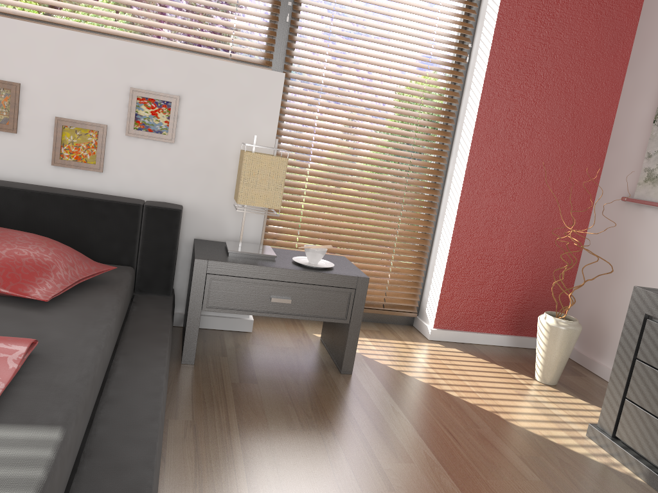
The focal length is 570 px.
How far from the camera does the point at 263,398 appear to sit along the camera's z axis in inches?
80.1

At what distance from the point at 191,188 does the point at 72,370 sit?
51.6 inches

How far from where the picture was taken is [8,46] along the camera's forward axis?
2.25m

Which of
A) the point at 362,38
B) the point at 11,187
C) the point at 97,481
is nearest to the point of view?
the point at 97,481

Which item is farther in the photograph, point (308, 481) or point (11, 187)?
point (11, 187)

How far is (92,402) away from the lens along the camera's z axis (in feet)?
4.42

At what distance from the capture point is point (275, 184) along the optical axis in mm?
2301

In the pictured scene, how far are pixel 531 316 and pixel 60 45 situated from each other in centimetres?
267

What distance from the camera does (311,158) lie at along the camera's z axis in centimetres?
290

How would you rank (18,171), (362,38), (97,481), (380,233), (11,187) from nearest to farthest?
(97,481) → (11,187) → (18,171) → (362,38) → (380,233)

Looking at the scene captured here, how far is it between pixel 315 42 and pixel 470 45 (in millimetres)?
835

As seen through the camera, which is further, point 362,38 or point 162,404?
point 362,38

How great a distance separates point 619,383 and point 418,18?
1.94m

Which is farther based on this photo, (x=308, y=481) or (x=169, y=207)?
(x=169, y=207)

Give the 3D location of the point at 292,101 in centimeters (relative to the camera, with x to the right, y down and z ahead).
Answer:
(-19, -73, 288)

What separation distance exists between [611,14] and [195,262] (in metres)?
2.44

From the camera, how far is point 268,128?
8.34 ft

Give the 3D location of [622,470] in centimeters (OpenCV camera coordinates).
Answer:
(100, 77, 195)

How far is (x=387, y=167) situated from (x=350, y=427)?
61.1 inches

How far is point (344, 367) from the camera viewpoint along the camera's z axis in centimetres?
238

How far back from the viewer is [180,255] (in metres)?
2.57

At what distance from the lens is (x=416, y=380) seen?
96.2 inches

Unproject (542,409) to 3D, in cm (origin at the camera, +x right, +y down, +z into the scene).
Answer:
(89, 68, 237)
